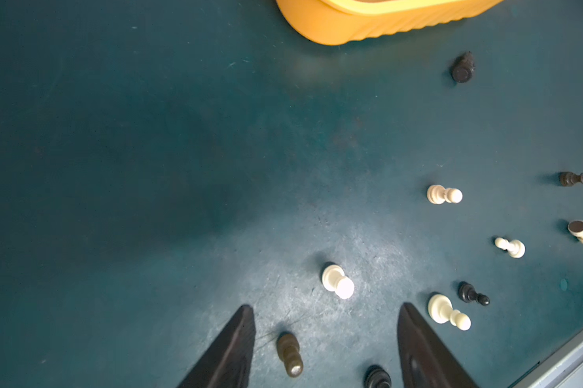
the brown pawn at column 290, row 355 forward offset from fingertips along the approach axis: 4.1 cm.
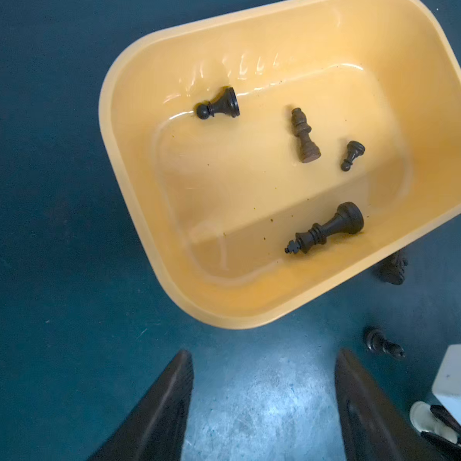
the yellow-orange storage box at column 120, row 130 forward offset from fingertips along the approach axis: 8.6 cm.
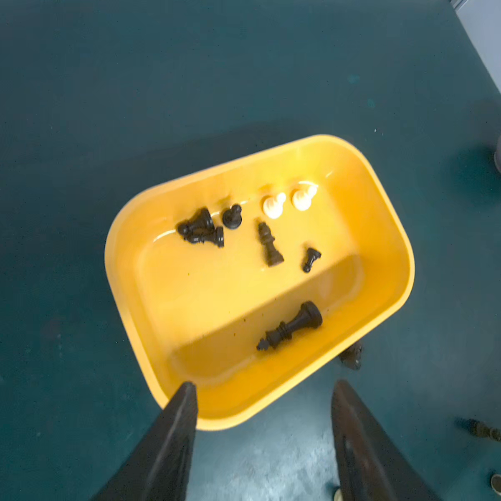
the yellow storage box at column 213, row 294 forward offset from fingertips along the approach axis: 14.7 cm.
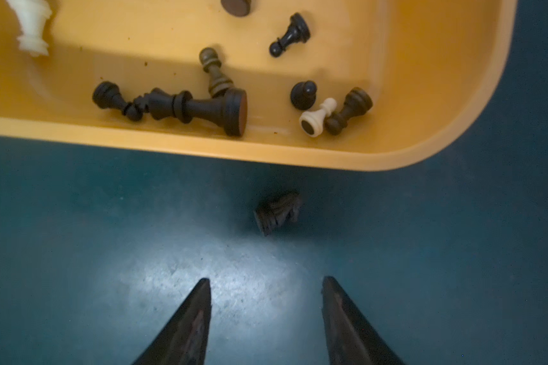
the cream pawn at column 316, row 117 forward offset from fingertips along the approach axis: 6.6 cm.
